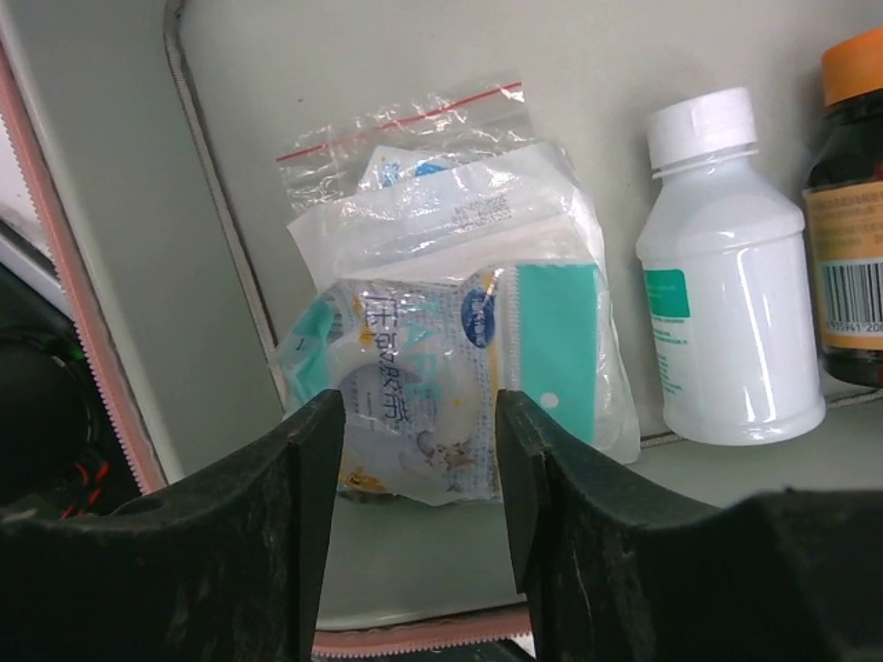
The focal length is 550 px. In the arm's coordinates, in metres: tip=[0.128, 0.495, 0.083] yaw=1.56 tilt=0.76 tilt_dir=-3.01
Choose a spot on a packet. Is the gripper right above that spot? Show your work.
Packet: pixel (414, 345)
Spot straight below the gripper: (422, 394)
Error right in the image: about -0.002 m
Error up in the image: about 0.014 m
Image right, in the arm's axes = (cos(yaw), sin(yaw)) = (cos(1.56), sin(1.56)) = (0.011, 1.000)
Image up, in the arm's axes = (-sin(yaw), cos(yaw)) = (-1.000, 0.011)
Move = error right * image right + error up * image up = -0.002 * (0.011, 1.000) + 0.014 * (-1.000, 0.011) = (-0.014, -0.002) m
New position = tip + move = (0.128, 0.495) + (-0.014, -0.002) = (0.114, 0.493) m
Length of the move = sqrt((-0.014)^2 + (-0.002)^2) = 0.014 m
Lined up (within 0.02 m)? 0.014 < 0.02, so yes
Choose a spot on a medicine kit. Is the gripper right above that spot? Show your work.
Medicine kit: pixel (690, 83)
Spot straight below the gripper: (422, 394)
Error right in the image: about 0.082 m
Error up in the image: about 0.096 m
Image right, in the arm's axes = (cos(yaw), sin(yaw)) = (cos(1.56), sin(1.56)) = (0.011, 1.000)
Image up, in the arm's axes = (-sin(yaw), cos(yaw)) = (-1.000, 0.011)
Move = error right * image right + error up * image up = 0.082 * (0.011, 1.000) + 0.096 * (-1.000, 0.011) = (-0.095, 0.083) m
New position = tip + move = (0.128, 0.495) + (-0.095, 0.083) = (0.033, 0.578) m
Length of the move = sqrt((-0.095)^2 + 0.083^2) = 0.126 m
Lined up (within 0.02 m)? 0.126 >= 0.02, so no
